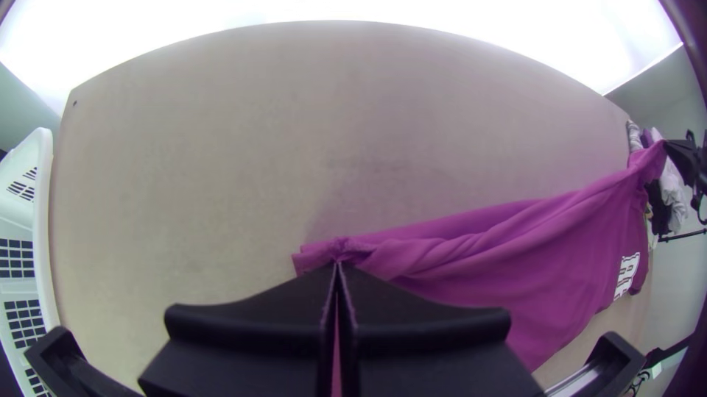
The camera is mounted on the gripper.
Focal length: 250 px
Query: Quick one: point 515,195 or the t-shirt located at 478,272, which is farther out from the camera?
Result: The more distant is point 515,195.
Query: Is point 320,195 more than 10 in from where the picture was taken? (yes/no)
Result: No
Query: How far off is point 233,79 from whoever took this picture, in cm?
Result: 16.1 cm from the camera.
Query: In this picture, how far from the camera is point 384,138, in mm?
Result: 167 mm.
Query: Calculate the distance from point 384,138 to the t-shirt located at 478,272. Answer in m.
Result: They're about 0.111 m apart.
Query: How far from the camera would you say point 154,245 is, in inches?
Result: Roughly 5.4 in from the viewpoint.
